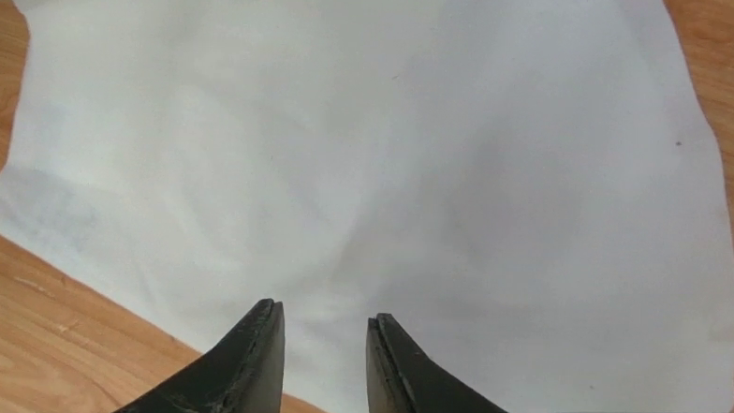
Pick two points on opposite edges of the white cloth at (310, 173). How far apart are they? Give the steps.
Actual size ≈ 21.7 cm
Edge pixels: (2, 173), (722, 173)
Size in pixels = 722 - 2 = 720 px
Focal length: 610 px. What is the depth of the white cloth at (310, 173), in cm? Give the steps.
Distance from the camera = focal length × actual size / size in pixels = 610 × 21.7 / 720 = 18.4 cm
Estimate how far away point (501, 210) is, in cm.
16.6
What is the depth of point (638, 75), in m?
0.149
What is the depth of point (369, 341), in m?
0.126
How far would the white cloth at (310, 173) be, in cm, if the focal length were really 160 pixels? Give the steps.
Distance from the camera = focal length × actual size / size in pixels = 160 × 21.7 / 720 = 4.8 cm
